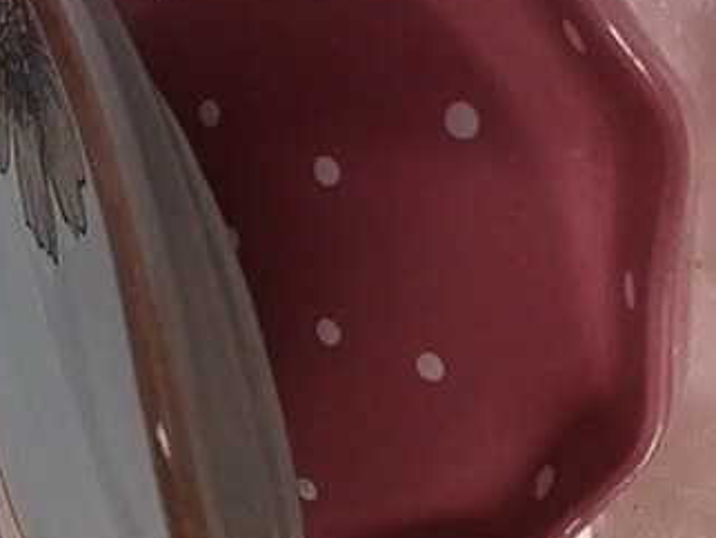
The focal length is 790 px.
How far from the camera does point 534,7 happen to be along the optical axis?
0.136 meters

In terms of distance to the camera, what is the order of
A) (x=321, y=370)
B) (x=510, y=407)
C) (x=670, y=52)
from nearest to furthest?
(x=670, y=52)
(x=510, y=407)
(x=321, y=370)

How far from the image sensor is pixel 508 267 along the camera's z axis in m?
0.151

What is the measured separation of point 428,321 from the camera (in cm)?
16.2

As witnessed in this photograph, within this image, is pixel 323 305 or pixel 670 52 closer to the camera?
pixel 670 52

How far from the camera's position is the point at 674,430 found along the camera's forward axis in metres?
0.147

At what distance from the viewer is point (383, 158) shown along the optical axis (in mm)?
157

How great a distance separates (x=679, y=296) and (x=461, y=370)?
1.84 inches

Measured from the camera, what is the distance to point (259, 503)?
78 mm

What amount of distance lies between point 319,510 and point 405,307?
0.198 feet

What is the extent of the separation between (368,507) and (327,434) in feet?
0.067

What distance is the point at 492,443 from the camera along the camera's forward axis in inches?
6.36

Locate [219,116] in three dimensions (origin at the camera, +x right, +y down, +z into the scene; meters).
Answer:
(-0.031, -0.035, 0.174)

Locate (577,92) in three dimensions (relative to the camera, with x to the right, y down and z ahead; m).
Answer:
(0.040, -0.031, 0.137)

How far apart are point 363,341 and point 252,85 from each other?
0.200 ft

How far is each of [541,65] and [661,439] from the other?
0.077 meters

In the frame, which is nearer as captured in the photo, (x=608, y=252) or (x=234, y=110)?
(x=608, y=252)

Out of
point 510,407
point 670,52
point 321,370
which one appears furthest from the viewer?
point 321,370

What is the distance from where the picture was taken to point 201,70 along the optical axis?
17.3 centimetres

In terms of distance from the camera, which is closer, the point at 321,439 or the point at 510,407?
the point at 510,407

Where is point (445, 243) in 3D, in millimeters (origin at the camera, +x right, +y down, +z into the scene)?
(17, -5, 156)

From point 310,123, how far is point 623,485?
0.332 feet

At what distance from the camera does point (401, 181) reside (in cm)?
15.7
